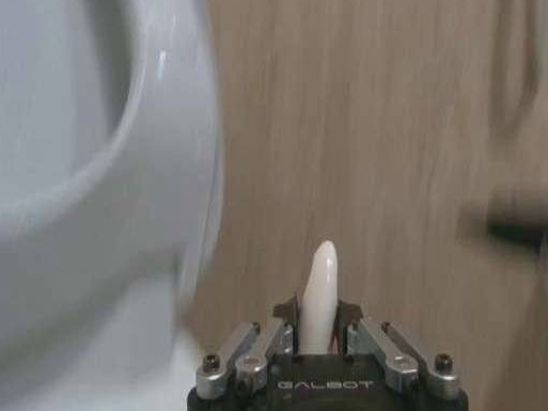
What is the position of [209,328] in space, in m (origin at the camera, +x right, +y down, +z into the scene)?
(-0.121, 0.174, 0.661)

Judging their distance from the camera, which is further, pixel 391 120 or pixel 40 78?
pixel 391 120

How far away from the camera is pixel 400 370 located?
11.3 cm

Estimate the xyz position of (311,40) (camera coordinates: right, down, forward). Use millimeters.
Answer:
(62, -209, 576)

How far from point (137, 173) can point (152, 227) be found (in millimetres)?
32

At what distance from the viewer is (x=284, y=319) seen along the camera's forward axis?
0.165 metres

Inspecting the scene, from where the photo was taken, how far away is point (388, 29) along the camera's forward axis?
0.513m

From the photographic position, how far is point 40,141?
238 millimetres

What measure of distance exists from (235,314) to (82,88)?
43.8 centimetres

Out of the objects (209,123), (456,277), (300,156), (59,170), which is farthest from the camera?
(300,156)

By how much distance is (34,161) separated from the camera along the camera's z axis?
23.2cm

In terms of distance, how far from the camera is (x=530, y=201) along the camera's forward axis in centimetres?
42.2

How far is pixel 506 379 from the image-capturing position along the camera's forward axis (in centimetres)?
42.8

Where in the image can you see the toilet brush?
(318,291)

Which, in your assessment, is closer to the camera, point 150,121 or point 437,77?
point 150,121

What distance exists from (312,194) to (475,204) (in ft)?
0.803

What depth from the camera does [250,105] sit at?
633mm

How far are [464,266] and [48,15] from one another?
1.622 ft
